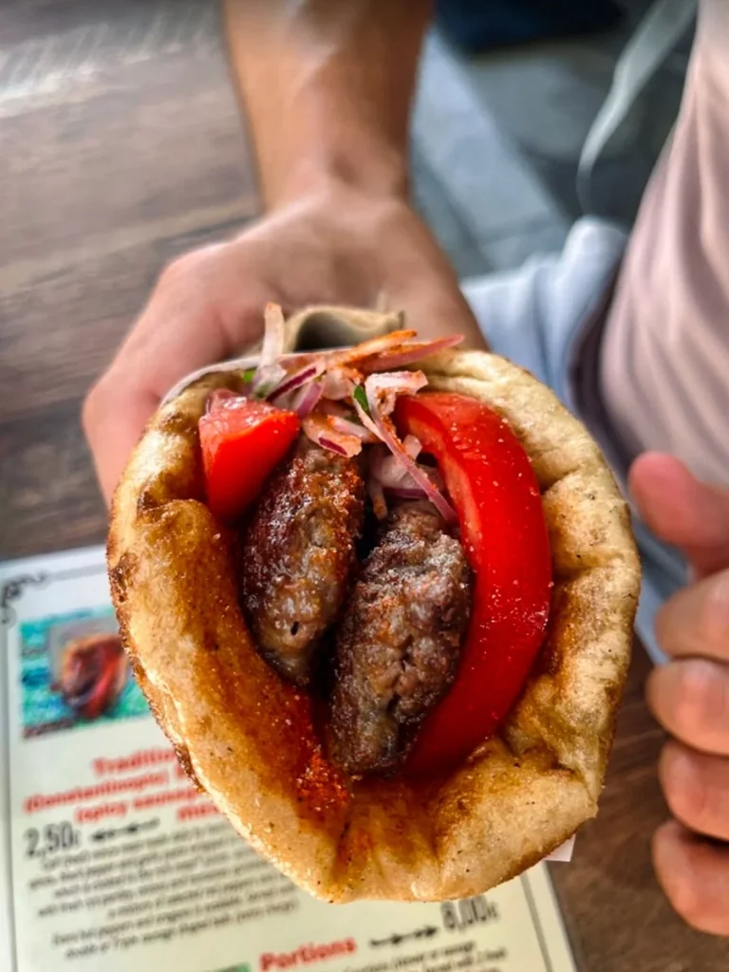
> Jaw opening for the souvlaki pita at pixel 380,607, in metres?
0.096
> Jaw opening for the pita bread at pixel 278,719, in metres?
0.102
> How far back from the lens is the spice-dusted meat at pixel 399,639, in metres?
0.248
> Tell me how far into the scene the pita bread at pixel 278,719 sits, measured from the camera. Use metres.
0.249
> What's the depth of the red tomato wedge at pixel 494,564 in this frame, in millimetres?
254
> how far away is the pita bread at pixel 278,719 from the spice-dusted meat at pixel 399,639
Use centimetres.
2.7
